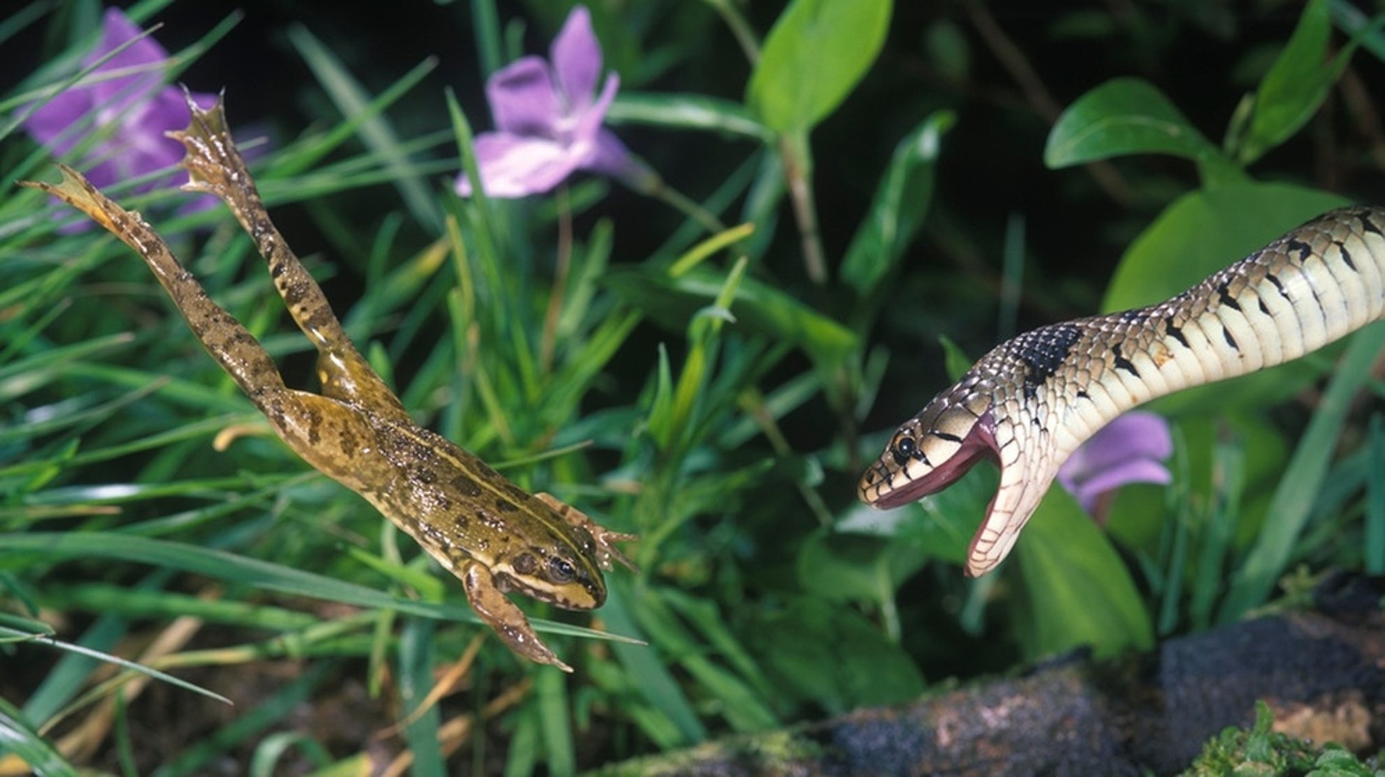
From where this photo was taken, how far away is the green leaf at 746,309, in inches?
The camera is 14.9 in from the green leaf at 746,309.
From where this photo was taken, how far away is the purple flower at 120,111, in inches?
The camera is 17.7 in from the purple flower at 120,111.
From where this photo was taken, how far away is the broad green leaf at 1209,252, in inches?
The camera is 15.0 in from the broad green leaf at 1209,252.
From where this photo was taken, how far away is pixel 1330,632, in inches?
The camera is 14.0 in from pixel 1330,632.
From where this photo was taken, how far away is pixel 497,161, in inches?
The camera is 15.3 in from pixel 497,161.
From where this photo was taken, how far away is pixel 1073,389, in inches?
The camera is 11.2 in from pixel 1073,389.
